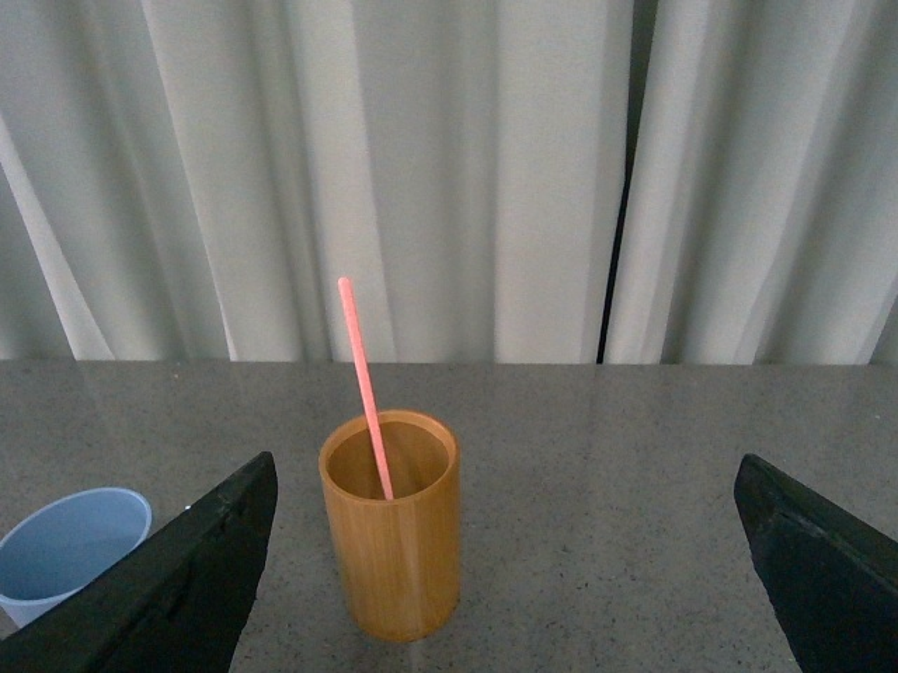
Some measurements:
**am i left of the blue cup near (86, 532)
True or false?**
false

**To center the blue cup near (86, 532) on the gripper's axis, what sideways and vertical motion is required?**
It's 9.0 inches to the left and 7.7 inches down in the gripper's frame.

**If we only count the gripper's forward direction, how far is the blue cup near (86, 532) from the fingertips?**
Close to 6.1 inches.

